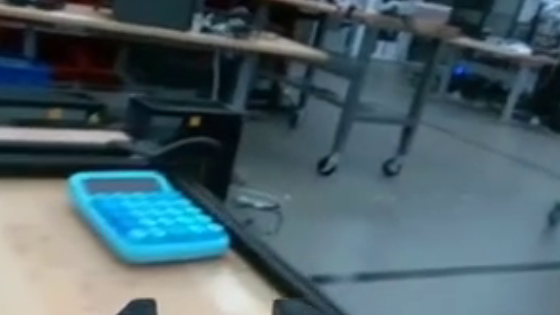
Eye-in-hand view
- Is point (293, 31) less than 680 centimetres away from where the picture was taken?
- Yes
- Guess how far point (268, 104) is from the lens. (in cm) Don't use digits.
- Four hundred eighty-two centimetres
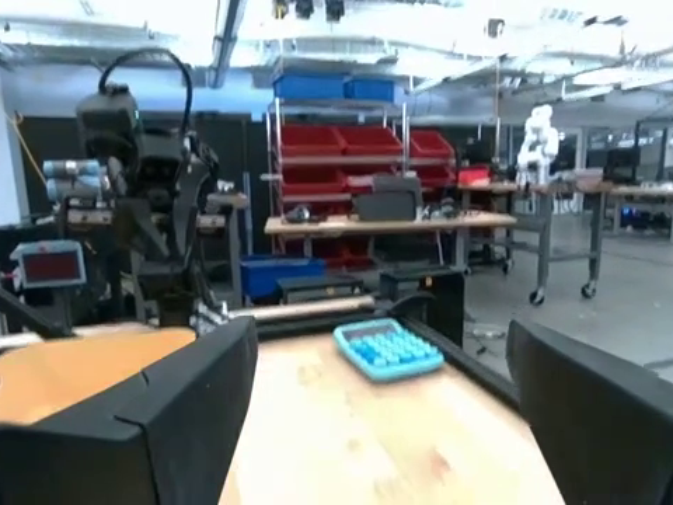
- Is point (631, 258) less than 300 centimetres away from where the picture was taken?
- No
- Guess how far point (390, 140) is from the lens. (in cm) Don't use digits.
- Three hundred seventy-four centimetres
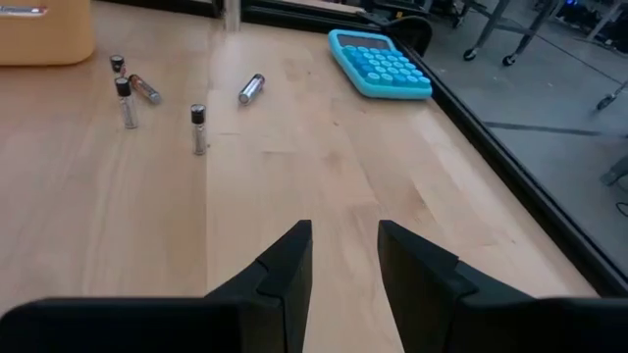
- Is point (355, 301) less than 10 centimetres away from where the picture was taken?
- No
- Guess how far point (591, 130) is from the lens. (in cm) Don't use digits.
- Two hundred sixty-four centimetres
